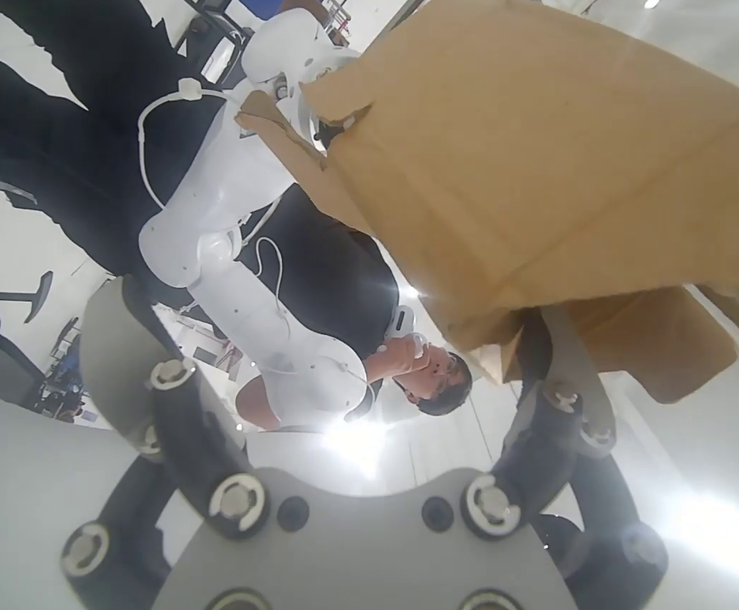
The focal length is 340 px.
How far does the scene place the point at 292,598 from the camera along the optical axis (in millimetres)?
51

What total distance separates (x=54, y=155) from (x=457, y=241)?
797 mm

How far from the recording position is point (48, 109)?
1.792 ft

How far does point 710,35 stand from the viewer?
364.1cm

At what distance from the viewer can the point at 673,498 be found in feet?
11.98

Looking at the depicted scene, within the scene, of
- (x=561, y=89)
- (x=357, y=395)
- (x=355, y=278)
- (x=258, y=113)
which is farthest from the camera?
(x=355, y=278)

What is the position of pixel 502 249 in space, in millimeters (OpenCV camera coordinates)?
(28, -12, 70)

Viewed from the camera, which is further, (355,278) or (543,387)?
(355,278)

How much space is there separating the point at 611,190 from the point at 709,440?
5529 mm

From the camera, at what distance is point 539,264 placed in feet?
0.22

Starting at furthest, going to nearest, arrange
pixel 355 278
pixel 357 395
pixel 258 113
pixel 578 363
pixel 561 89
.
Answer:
pixel 355 278
pixel 357 395
pixel 258 113
pixel 578 363
pixel 561 89

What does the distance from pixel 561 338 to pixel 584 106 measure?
0.209ft

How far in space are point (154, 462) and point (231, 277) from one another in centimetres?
41.1

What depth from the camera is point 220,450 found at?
71 millimetres

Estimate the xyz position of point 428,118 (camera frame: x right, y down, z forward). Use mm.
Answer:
(16, -50, 88)

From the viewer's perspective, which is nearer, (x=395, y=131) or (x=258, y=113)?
(x=395, y=131)

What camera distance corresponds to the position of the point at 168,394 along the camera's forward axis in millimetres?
74

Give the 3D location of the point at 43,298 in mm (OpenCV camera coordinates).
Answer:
(-1262, -21, 1257)

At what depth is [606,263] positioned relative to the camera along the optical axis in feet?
0.20

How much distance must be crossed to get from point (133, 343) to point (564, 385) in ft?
0.35

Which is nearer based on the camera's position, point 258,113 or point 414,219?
point 414,219

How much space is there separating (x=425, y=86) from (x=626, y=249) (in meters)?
0.07

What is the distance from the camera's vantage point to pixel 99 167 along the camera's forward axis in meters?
0.59
